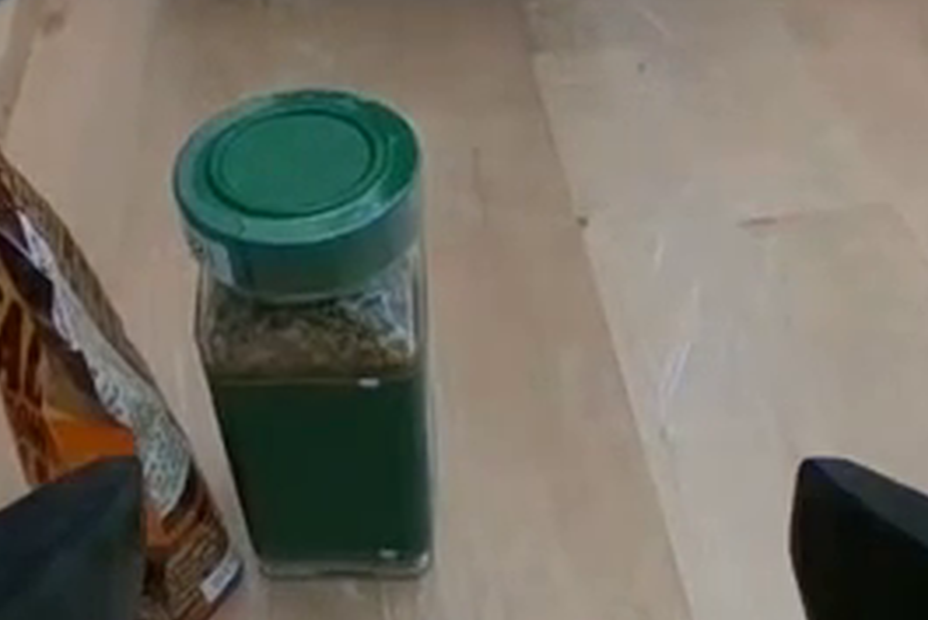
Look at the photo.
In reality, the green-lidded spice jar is 0.042 meters wide.
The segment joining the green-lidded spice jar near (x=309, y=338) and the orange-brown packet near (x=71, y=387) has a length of 0.043 meters.
